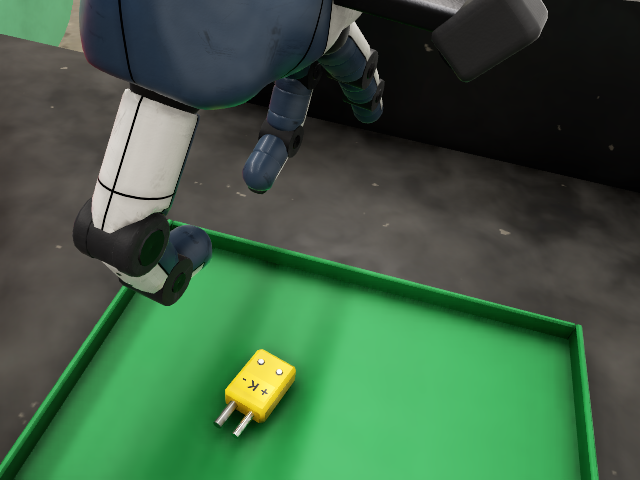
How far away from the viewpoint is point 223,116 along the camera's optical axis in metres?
0.535

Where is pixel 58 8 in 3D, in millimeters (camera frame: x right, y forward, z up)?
(-521, 1179, 461)

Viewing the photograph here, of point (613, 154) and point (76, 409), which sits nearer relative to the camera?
point (76, 409)

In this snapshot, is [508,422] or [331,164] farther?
[331,164]

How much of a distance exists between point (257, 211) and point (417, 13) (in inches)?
11.64

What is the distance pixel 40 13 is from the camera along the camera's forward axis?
112.9 cm

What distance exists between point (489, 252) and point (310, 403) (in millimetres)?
192

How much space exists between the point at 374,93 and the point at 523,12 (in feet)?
0.447

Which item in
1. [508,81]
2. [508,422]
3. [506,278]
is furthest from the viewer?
[508,81]

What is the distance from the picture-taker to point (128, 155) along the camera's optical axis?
0.569 ft

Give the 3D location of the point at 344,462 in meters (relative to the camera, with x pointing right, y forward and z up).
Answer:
(0.013, 0.305, -0.115)

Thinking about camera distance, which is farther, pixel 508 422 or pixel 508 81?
pixel 508 81

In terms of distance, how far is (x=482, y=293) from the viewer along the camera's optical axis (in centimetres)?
41.0

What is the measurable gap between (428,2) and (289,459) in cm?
23.1

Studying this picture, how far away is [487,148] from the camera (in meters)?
0.529

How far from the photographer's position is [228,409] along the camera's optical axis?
31.0 centimetres

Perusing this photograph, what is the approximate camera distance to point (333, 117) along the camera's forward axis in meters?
0.545

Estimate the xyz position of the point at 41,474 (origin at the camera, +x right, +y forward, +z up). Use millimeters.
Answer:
(-133, 283, -112)

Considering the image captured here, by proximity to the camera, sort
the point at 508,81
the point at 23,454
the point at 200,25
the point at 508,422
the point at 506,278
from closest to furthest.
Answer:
the point at 200,25 → the point at 23,454 → the point at 508,422 → the point at 506,278 → the point at 508,81

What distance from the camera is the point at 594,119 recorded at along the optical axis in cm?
48.9

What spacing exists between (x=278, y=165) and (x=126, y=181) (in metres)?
0.106

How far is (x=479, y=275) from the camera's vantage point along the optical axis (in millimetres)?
423

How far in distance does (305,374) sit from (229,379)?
0.142 ft
